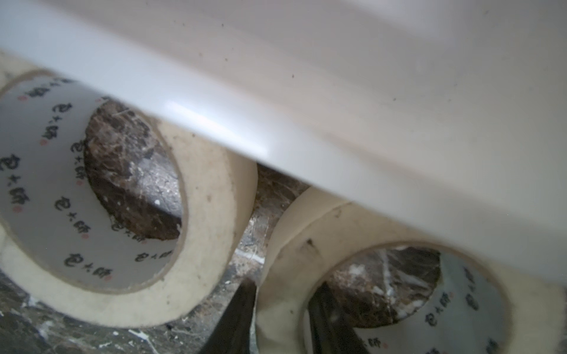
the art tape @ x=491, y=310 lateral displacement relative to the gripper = right: 82 millimetres
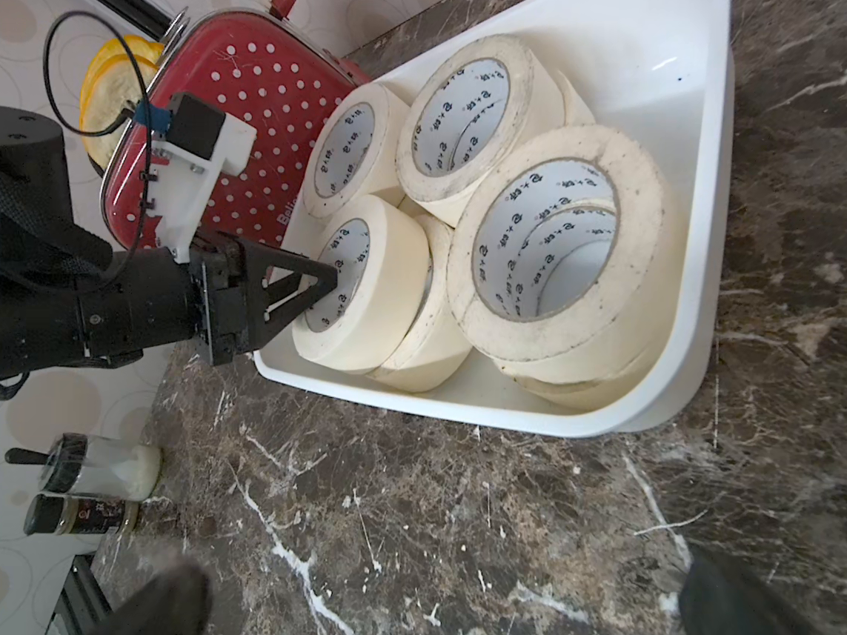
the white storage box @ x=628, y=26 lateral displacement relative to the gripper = right: 105 millimetres
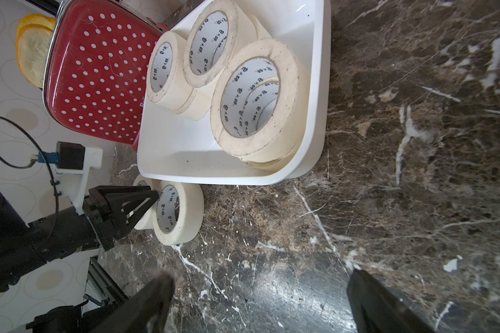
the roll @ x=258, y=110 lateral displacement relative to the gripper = left: 8 millimetres
